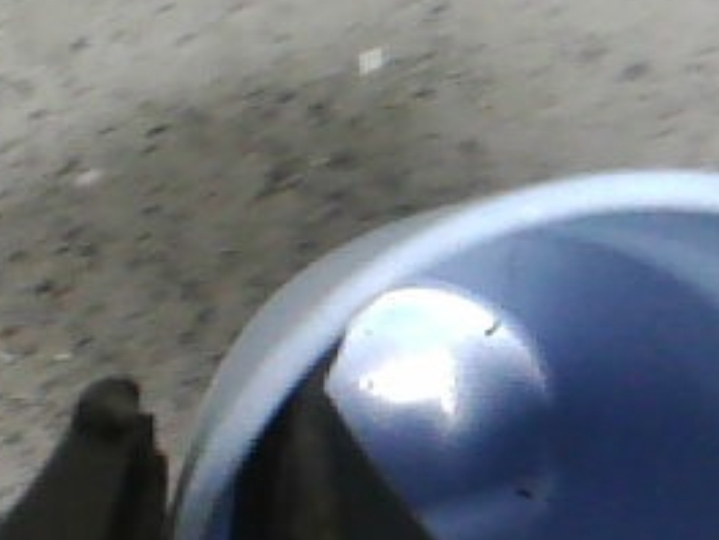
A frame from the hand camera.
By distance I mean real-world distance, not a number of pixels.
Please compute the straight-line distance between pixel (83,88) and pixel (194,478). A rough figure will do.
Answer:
Around 13 cm
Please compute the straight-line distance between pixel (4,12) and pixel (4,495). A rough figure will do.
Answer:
Around 8 cm
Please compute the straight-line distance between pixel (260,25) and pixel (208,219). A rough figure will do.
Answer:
Around 3 cm
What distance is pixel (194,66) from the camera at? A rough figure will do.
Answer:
Around 22 cm
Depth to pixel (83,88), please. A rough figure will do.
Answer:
Around 22 cm
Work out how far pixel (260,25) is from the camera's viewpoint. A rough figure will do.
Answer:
Around 22 cm
